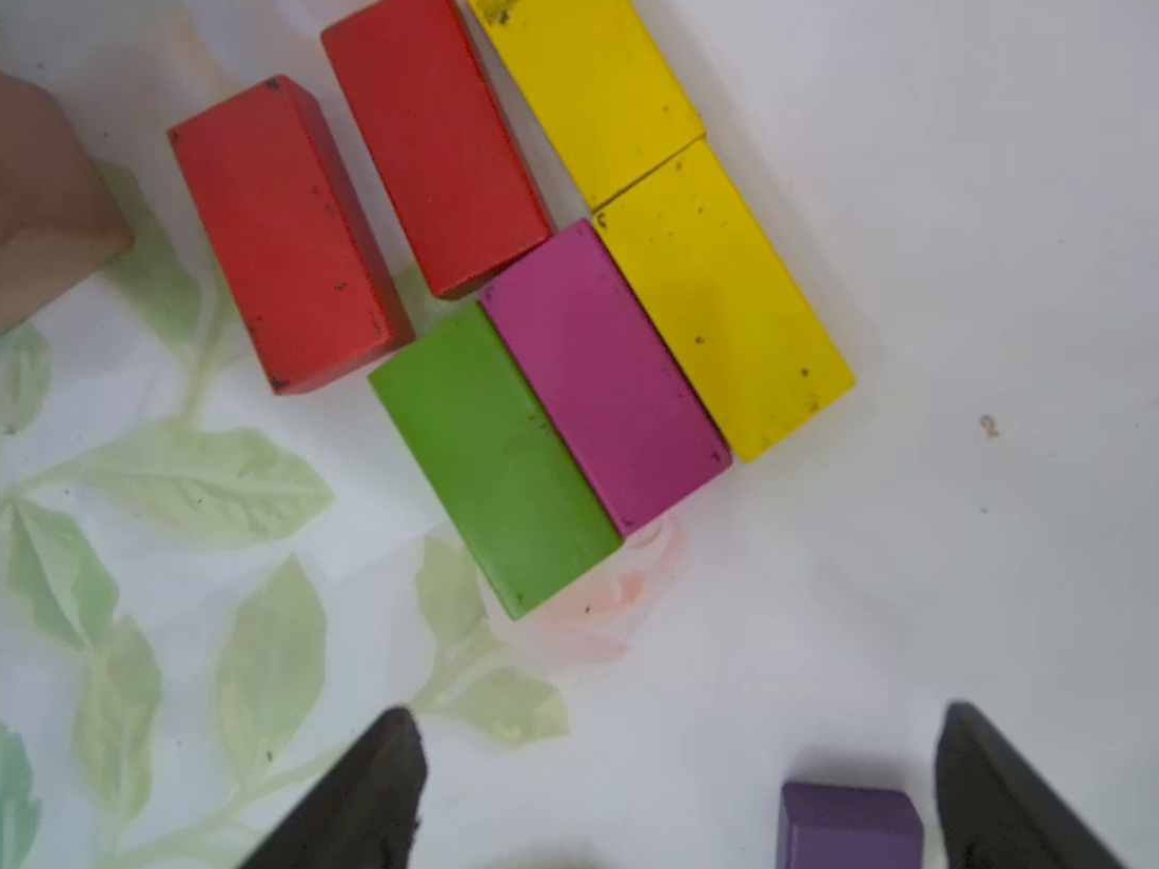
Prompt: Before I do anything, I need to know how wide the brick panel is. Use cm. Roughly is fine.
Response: 3 centimetres.

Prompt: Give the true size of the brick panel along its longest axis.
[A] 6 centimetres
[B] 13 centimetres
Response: [A] 6 centimetres

